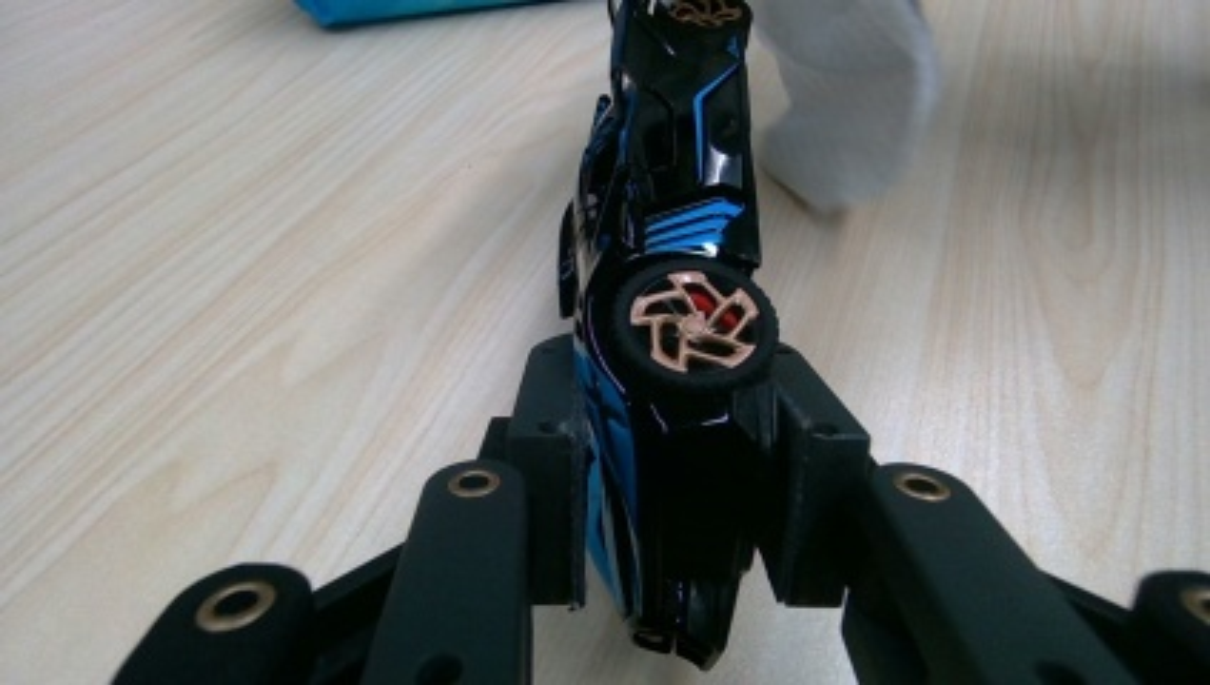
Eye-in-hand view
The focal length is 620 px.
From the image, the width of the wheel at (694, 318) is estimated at 1.9 centimetres.
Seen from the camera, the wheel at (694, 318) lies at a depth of 7.1 centimetres.
